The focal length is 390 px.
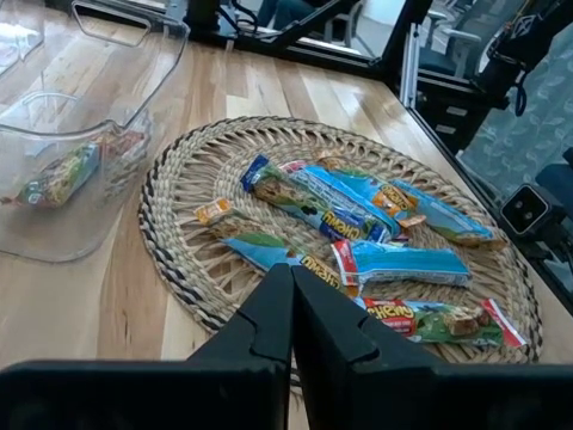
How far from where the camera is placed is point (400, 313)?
0.26m

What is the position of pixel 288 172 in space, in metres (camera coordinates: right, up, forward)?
(0.001, 0.037, 0.340)

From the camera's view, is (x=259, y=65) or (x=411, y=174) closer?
(x=411, y=174)

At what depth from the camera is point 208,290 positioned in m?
0.25

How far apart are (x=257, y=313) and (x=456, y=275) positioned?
27.0 cm

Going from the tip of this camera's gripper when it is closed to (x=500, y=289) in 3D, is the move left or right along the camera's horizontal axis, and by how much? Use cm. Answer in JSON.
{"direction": "right", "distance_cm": 17.2}

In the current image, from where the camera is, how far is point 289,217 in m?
0.32

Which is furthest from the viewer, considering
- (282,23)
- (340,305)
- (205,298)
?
(282,23)

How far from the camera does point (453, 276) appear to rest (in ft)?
1.00

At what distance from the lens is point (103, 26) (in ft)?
2.05

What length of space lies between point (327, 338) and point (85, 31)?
2.263 feet

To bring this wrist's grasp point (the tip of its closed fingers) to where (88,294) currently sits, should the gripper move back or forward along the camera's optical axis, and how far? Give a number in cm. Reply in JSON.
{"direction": "forward", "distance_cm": 13.0}

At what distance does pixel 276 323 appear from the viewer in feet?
0.23

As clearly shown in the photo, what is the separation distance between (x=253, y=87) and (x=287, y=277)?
1.746 ft

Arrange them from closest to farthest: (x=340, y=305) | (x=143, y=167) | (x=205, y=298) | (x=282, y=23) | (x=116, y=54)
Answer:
(x=340, y=305) < (x=205, y=298) < (x=143, y=167) < (x=116, y=54) < (x=282, y=23)

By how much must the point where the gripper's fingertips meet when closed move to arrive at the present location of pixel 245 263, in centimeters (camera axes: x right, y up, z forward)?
(-3.3, -1.5, 16.8)

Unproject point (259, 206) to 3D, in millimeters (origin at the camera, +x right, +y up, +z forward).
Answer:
(-23, 7, 320)

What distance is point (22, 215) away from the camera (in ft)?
0.86

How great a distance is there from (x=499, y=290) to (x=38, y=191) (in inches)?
13.78

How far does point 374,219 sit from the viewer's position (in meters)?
0.32

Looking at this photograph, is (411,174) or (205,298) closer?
(205,298)

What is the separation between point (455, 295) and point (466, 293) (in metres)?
0.01

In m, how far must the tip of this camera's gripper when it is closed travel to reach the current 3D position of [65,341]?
0.17

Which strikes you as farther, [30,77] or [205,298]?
[30,77]

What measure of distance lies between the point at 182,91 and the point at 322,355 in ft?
1.64

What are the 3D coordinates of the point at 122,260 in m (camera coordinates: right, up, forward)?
(-0.117, -0.033, 0.268)

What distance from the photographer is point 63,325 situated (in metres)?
0.22
